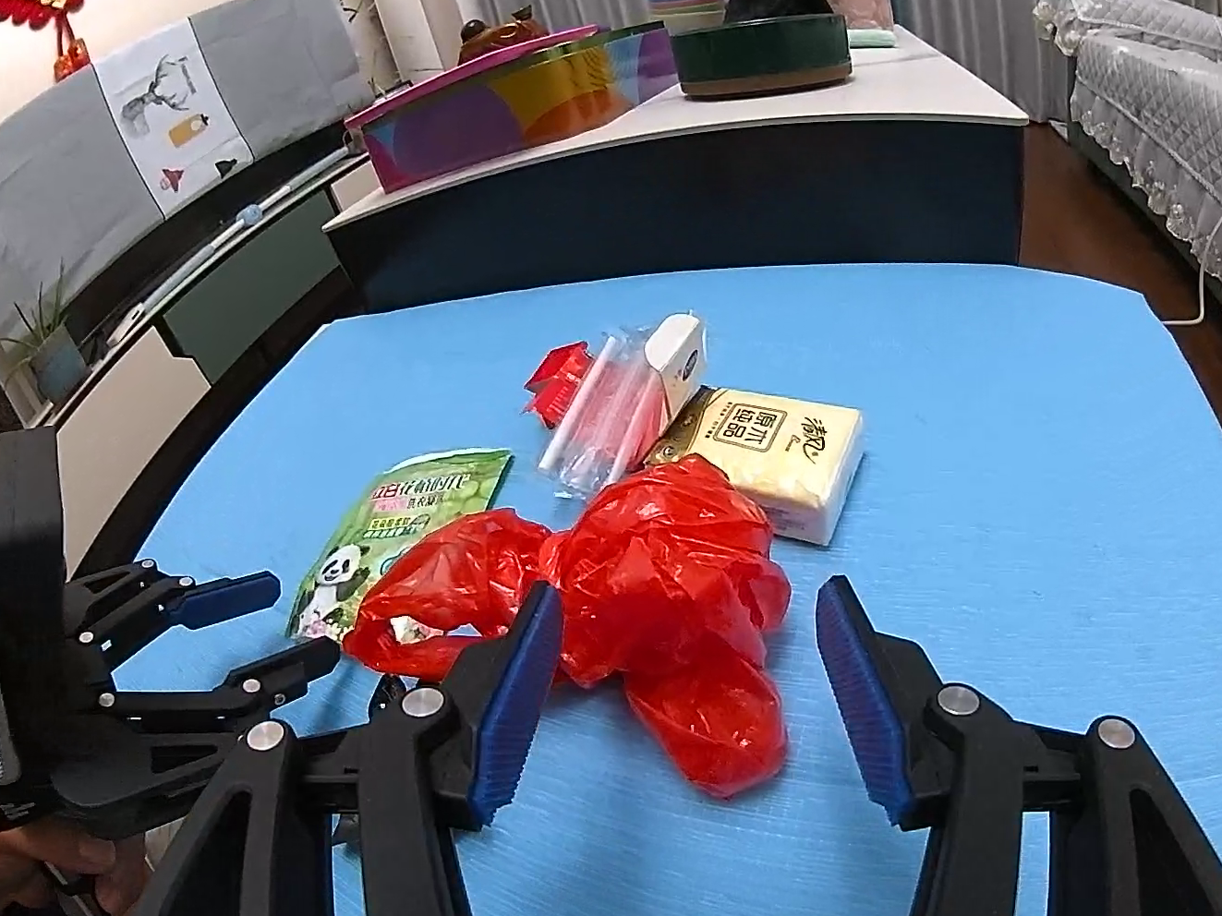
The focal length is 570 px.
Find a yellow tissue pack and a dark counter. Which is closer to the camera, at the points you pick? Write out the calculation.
Yellow tissue pack: pixel (772, 451), depth ≈ 20.2 cm
Dark counter: pixel (689, 155), depth ≈ 32.2 cm
Compare the depths: 20.2 < 32.2
Closer to the camera: yellow tissue pack
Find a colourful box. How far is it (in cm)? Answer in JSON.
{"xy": [514, 100], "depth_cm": 34.8}
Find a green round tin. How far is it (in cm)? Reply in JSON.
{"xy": [763, 54], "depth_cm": 32.6}
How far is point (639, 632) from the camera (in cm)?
13.1
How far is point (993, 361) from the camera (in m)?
0.25
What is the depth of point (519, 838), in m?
0.14
